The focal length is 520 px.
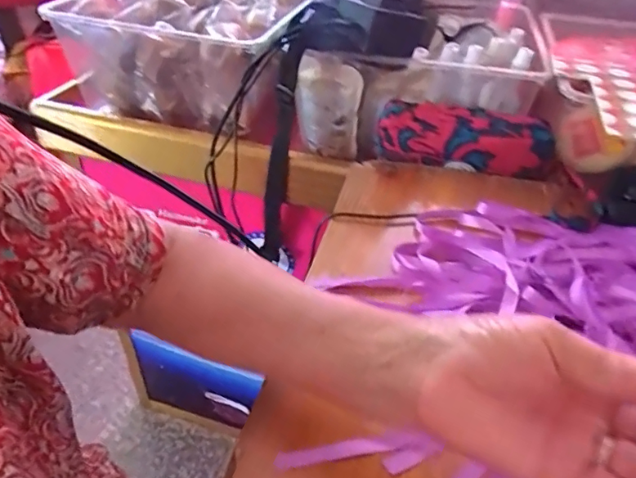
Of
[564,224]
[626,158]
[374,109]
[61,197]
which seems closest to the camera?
[61,197]

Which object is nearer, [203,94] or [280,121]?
[280,121]

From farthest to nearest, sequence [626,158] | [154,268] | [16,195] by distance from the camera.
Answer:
[626,158] > [154,268] > [16,195]

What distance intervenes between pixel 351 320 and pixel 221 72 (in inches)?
18.68

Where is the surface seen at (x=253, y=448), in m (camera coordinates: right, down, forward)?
(-0.039, 0.126, 0.310)

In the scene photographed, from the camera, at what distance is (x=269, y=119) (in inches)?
30.47

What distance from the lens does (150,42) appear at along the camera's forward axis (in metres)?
0.642

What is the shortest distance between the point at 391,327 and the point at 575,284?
18.3 cm

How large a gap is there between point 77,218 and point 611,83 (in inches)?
19.58

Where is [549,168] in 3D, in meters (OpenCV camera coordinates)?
(0.237, -0.072, 0.529)

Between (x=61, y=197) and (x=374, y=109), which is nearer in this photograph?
(x=61, y=197)

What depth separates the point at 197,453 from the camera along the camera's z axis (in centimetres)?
108.9

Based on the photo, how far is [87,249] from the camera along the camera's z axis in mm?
278

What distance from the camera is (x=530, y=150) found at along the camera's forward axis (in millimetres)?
520

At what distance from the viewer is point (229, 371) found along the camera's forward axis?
0.978 metres

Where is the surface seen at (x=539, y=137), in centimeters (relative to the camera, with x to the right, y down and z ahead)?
(22.3, -10.2, 52.0)

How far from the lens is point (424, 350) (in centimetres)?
25.7

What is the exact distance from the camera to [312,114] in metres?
0.642

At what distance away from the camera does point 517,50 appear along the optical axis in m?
0.558

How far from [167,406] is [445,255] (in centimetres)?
89.5

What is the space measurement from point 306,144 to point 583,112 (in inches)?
12.66

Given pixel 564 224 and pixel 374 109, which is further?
pixel 374 109

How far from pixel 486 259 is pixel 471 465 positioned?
18.3 cm
